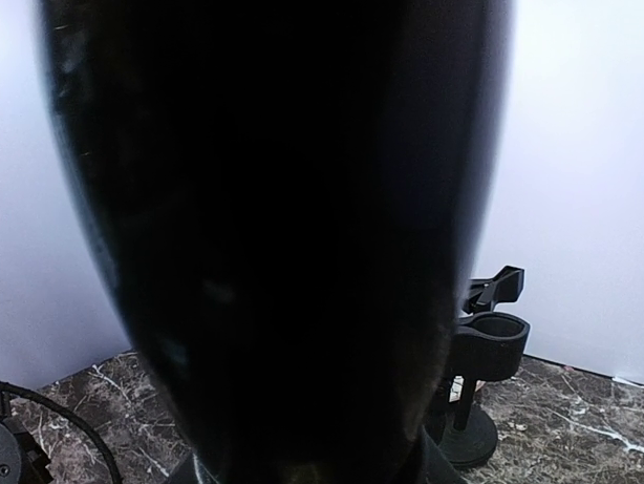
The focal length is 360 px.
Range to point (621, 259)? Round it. About 42 cm from the camera.
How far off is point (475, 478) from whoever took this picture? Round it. Maybe 8 cm.
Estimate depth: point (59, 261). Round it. Approximately 55 cm.
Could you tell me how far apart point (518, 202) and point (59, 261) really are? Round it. 82 cm
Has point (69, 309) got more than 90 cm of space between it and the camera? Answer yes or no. No
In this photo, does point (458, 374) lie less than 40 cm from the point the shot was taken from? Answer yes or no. Yes
